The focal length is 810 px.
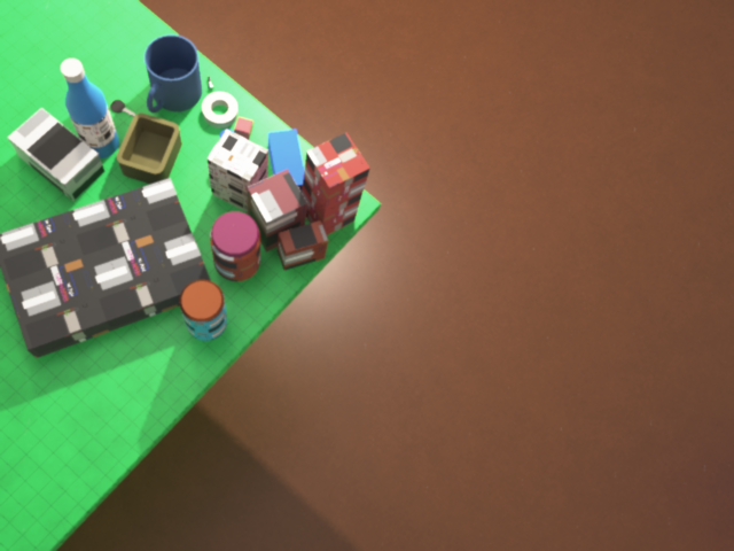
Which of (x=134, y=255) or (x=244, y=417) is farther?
(x=244, y=417)

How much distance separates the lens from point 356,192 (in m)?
1.27

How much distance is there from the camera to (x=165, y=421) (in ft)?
4.11

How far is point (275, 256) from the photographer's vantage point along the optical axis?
136.1 centimetres

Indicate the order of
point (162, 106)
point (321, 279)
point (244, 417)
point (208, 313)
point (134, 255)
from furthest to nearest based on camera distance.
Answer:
point (321, 279)
point (244, 417)
point (162, 106)
point (134, 255)
point (208, 313)

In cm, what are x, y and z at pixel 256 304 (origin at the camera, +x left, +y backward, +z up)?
(18.2, -133.1, -4.8)

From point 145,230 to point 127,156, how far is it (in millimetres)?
156

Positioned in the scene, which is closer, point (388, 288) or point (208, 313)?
point (208, 313)

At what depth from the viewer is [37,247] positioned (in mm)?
1260

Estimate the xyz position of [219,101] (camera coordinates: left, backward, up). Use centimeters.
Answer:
(26.1, -142.8, 30.7)

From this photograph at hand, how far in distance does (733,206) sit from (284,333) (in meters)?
1.30

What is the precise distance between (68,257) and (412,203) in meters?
1.06

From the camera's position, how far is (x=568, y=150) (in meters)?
2.24

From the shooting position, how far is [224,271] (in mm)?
1298

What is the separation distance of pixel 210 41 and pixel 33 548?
1.47 m

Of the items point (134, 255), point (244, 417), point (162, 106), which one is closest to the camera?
point (134, 255)

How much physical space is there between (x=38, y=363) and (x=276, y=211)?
441mm

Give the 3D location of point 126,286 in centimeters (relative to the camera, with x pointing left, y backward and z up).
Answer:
(37.4, -125.8, -1.7)

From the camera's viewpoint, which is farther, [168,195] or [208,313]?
[168,195]

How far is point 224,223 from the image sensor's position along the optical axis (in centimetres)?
123.3

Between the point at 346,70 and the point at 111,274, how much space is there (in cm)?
117.9

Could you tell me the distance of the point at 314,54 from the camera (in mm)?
2240

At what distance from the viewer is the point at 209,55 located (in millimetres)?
2198
